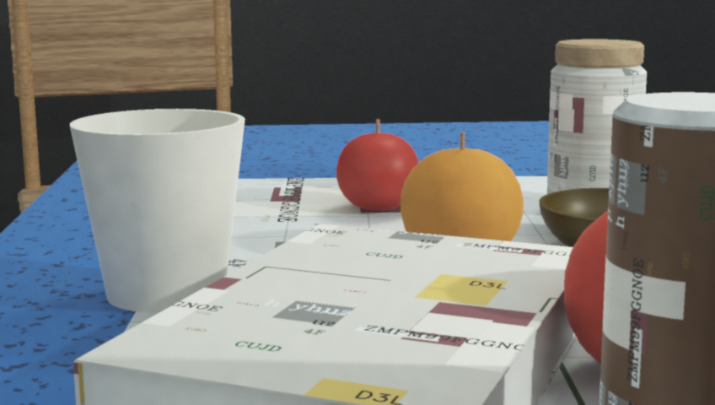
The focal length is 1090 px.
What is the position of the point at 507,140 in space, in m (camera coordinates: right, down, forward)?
(0.148, -0.061, 1.077)

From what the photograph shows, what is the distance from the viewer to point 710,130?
315 mm

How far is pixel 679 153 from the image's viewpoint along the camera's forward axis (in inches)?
12.58

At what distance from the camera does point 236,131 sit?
559 mm

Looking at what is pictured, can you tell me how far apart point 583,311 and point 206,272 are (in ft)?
0.68

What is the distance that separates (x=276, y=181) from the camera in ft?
2.90

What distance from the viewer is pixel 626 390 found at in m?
0.34

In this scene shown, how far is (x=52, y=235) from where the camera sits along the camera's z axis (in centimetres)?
72.0

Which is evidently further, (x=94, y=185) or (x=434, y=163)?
(x=434, y=163)

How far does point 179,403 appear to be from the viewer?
1.279 feet

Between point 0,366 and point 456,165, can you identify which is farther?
point 456,165

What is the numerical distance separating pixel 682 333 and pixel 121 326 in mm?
303

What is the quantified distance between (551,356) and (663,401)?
13.6 centimetres

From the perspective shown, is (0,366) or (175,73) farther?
(175,73)

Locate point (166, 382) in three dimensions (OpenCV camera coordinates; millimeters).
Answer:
(-68, 64, 390)

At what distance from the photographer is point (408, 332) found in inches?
16.85

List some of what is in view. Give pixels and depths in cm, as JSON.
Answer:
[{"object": "cup", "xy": [159, 200], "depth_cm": 54.0}, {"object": "jar", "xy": [588, 108], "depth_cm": 73.1}]

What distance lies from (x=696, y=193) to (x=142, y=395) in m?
0.21
